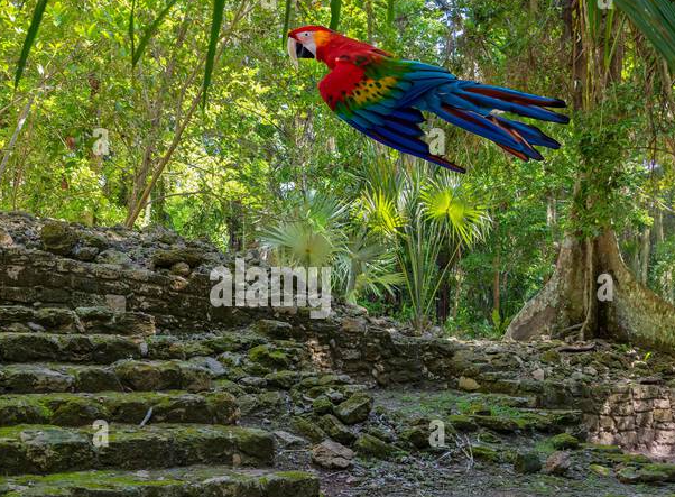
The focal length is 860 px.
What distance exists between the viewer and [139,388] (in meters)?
5.77

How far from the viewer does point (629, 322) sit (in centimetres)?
1052

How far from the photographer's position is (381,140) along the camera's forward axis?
12.4 feet

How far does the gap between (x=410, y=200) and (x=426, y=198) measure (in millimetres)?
1231

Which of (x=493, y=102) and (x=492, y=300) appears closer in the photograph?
(x=493, y=102)

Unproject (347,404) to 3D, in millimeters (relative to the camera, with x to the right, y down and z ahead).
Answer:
(70, 1214, 6613)

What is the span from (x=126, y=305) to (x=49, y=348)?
1625mm

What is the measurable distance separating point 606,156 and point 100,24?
7870 millimetres

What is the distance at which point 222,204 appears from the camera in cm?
1667

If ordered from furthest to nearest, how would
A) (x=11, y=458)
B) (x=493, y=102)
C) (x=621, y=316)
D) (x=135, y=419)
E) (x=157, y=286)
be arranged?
(x=621, y=316)
(x=157, y=286)
(x=135, y=419)
(x=11, y=458)
(x=493, y=102)

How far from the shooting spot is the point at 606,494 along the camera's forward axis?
5.73 meters

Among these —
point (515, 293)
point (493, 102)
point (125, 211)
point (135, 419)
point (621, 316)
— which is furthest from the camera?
point (515, 293)

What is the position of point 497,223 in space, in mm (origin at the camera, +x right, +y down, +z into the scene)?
(2834, -405, 15816)

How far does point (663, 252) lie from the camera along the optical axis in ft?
67.1

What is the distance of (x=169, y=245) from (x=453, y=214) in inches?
125

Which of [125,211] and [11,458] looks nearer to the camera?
[11,458]

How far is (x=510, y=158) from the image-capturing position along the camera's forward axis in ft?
30.5

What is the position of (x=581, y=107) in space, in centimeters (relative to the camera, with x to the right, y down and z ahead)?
(173, -99, 645)

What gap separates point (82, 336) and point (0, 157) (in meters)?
8.81

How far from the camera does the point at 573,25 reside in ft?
16.2

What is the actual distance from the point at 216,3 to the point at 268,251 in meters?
10.2

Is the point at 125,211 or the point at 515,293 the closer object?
the point at 125,211

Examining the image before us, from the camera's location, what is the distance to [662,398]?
8.90m
